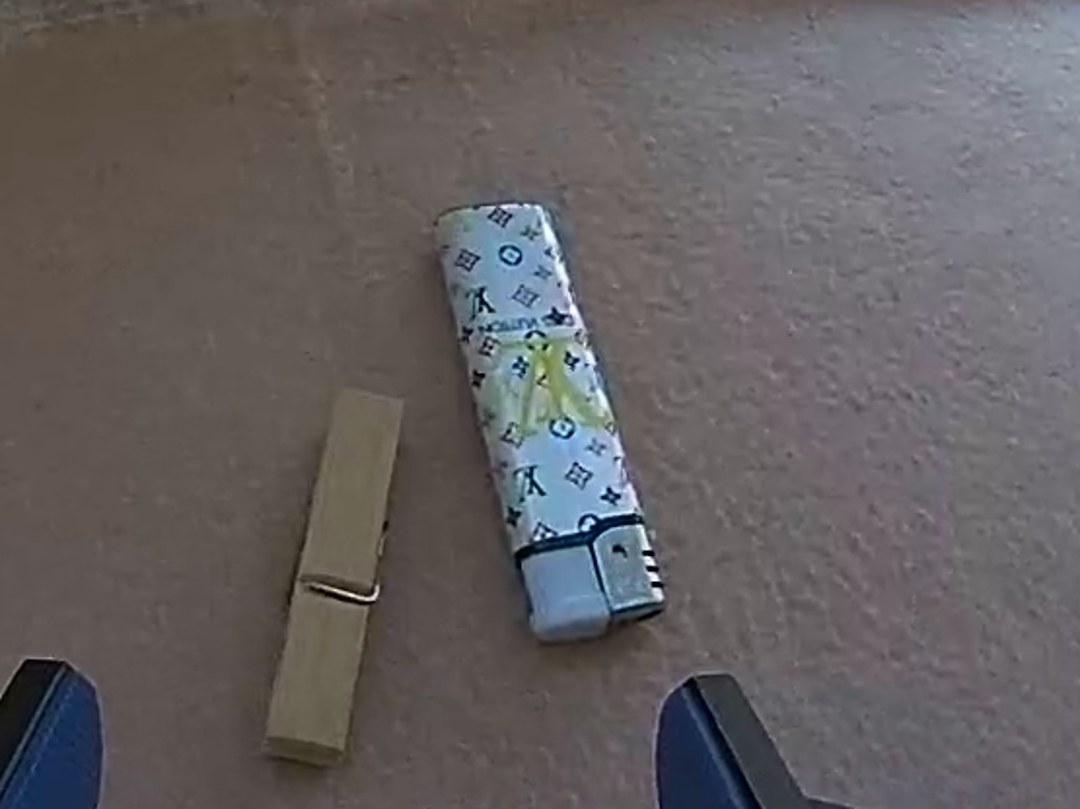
- Suppose the image is mirrored top-to-bottom; is the wooden clothespin then positioned higher in it than the patterned lighter?
- Yes
- If you cropped rows off the bottom of the photo one at a time, which of the wooden clothespin or the patterned lighter would disappear first?
- The wooden clothespin
- Would taping a card over the left half of the image leave the wooden clothespin mostly uncovered?
- No
- If the image is rotated 180 degrees, which side of the wooden clothespin does the patterned lighter end up on: right or left?
- Left
